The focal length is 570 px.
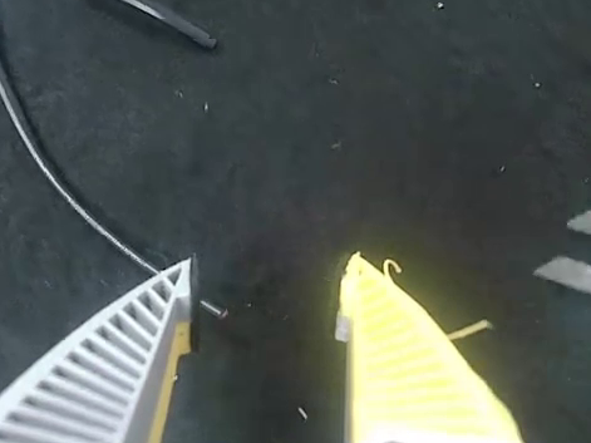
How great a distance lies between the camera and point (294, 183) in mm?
178

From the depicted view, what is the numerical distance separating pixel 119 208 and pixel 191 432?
0.215ft

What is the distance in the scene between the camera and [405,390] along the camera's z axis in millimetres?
96

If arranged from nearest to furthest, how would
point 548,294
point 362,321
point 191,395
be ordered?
point 362,321 → point 191,395 → point 548,294

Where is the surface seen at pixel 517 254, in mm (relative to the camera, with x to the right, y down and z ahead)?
(68, 10, 183)

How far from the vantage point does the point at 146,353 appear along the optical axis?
0.097m

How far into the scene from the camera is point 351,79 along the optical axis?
0.193m

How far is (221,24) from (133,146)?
0.179 ft

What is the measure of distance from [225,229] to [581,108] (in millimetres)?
130

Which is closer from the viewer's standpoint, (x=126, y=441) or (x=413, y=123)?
(x=126, y=441)

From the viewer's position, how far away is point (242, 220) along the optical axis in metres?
0.172

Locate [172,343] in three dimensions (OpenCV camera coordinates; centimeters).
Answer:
(-2.4, 2.3, 10.9)

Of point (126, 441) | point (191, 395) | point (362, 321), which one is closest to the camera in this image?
point (126, 441)

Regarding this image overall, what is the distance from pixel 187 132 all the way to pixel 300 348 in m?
0.074

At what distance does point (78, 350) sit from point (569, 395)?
0.459 ft

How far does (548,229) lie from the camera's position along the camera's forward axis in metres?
0.187

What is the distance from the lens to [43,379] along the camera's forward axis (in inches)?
3.47

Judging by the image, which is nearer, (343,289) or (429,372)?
(429,372)

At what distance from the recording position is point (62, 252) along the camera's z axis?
0.521 feet

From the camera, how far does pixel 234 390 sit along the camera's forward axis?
0.157 m

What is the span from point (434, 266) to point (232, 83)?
86 mm

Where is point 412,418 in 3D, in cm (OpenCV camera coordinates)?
(1.8, 3.0, 9.0)

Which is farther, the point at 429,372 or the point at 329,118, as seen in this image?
the point at 329,118
